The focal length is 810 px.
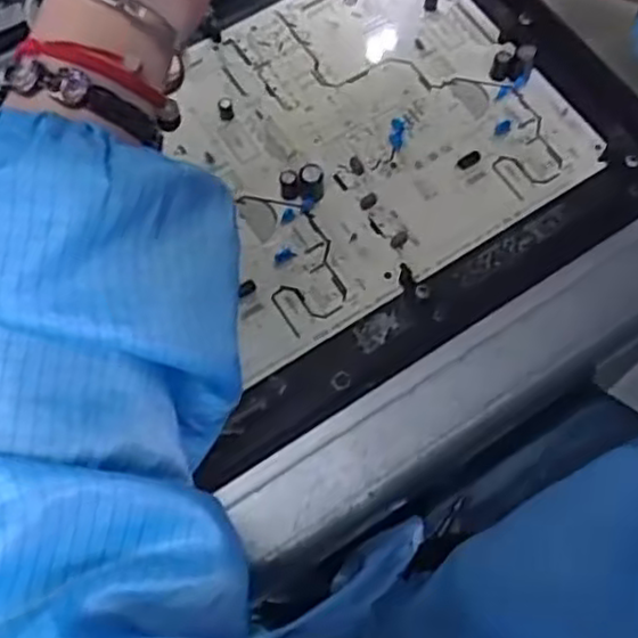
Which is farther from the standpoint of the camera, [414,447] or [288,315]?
[288,315]

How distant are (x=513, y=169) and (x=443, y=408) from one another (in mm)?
149

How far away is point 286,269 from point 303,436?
9.1 cm

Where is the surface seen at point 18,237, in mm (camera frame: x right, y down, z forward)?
(-85, -23, 230)

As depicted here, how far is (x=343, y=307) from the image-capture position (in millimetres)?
420

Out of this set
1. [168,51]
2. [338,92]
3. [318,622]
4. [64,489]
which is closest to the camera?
[64,489]

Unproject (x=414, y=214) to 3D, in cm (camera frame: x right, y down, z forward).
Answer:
(5.2, -5.7, 44.0)

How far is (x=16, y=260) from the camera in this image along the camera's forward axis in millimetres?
229

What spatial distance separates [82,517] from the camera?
23.0 centimetres

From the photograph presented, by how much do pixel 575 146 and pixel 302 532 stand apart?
261 mm

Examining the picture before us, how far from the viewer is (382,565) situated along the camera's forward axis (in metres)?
0.54

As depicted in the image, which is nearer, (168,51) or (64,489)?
(64,489)

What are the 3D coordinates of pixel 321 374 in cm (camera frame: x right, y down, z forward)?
(0.1, 2.7, 40.4)

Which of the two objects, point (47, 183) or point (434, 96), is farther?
point (434, 96)

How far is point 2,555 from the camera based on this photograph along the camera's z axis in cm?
21.1

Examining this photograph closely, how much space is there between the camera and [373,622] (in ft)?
1.70

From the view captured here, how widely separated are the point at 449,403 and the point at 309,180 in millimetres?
138

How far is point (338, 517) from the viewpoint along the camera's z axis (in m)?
0.37

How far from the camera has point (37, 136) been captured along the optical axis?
0.787ft

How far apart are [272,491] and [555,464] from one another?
277mm

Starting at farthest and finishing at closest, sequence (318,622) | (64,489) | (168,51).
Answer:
(318,622) > (168,51) > (64,489)

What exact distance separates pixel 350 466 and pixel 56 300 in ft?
0.60

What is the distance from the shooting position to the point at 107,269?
247 mm
